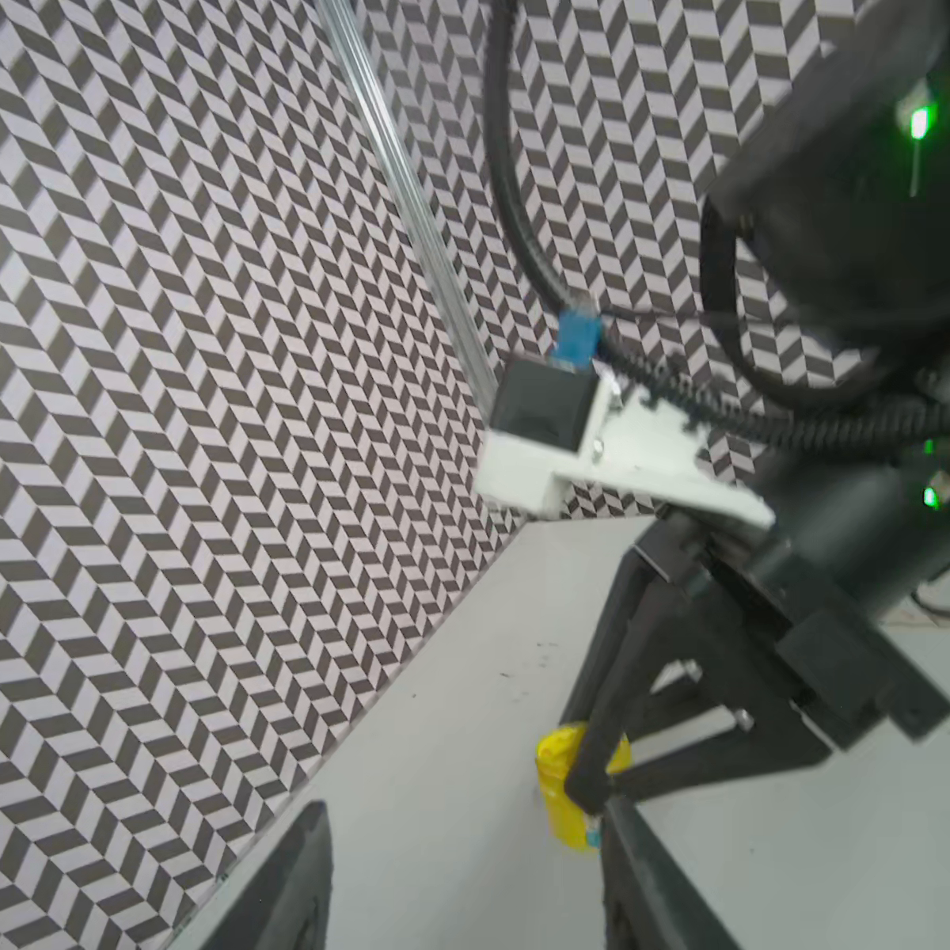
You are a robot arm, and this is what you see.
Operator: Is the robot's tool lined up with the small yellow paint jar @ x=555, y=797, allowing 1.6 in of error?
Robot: no
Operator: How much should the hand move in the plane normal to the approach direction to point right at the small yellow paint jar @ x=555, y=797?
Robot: right by 0.042 m, then down by 0.091 m
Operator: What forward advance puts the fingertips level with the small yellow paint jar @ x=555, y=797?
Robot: 0.070 m
